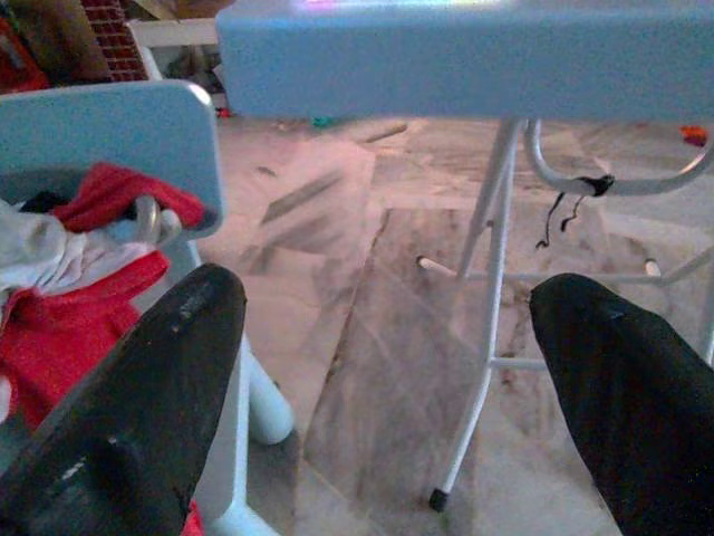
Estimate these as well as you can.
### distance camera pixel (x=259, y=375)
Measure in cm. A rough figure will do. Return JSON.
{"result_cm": 73}

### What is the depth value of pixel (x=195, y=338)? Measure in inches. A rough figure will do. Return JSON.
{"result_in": 3}

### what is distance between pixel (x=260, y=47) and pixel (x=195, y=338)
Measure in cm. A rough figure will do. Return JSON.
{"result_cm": 13}

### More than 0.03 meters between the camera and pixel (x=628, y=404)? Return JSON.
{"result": true}

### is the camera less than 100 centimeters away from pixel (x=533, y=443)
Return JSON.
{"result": true}

